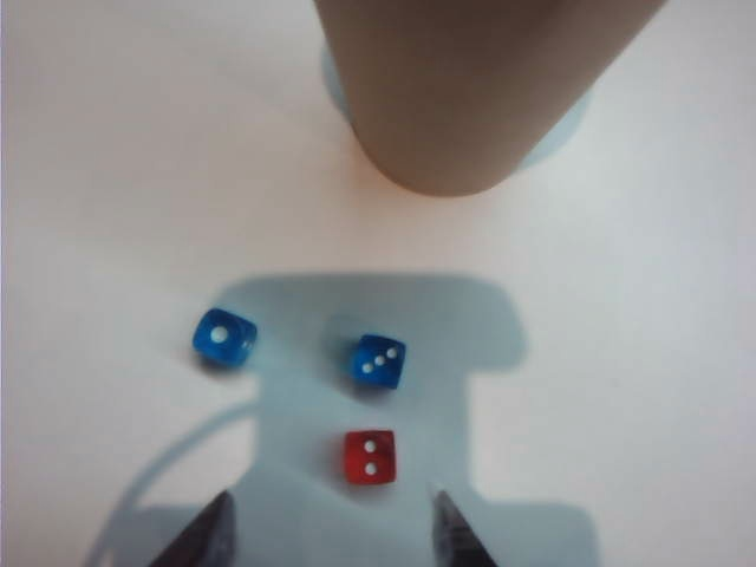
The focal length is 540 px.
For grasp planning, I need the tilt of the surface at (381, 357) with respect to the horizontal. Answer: approx. 5 degrees
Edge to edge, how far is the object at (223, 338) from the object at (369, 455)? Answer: approx. 31 mm
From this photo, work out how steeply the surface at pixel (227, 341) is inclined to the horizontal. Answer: approx. 14 degrees
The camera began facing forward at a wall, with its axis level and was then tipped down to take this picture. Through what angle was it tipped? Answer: approx. 76 degrees
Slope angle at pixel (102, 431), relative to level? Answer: approx. 0 degrees
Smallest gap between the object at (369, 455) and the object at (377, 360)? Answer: approx. 10 mm
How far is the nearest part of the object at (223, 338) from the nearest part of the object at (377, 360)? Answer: approx. 25 mm
